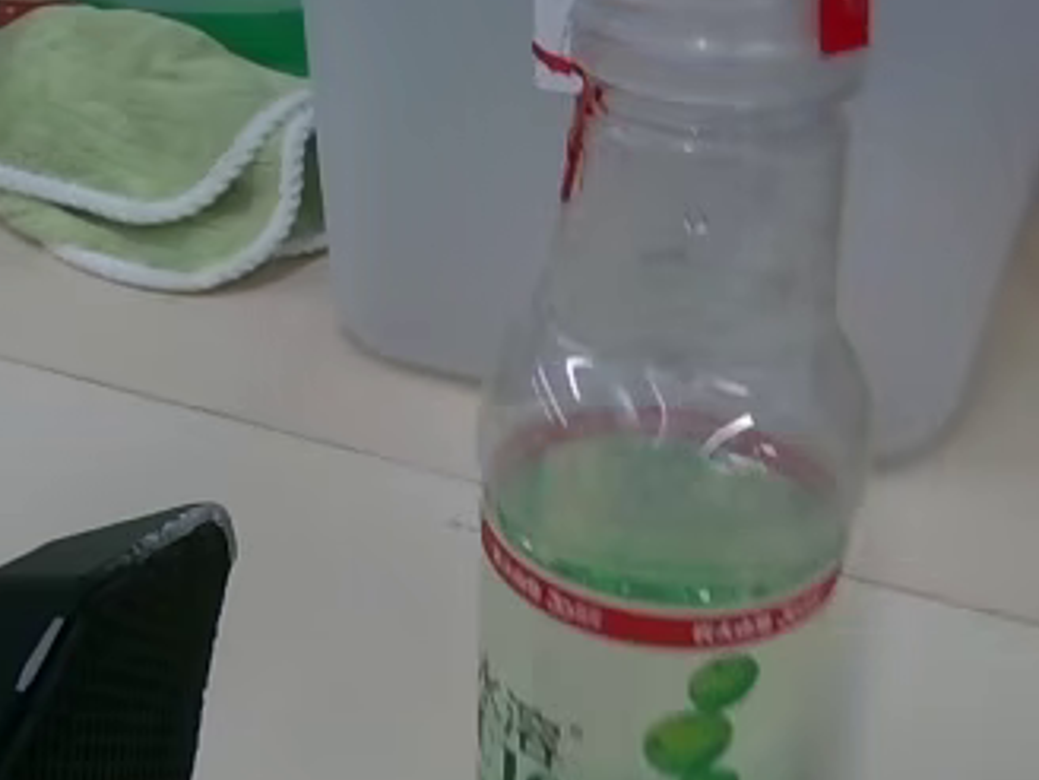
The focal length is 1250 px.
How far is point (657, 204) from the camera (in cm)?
17.1
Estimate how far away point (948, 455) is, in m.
0.420
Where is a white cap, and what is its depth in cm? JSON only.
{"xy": [698, 4], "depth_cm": 15.2}
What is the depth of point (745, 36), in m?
0.152
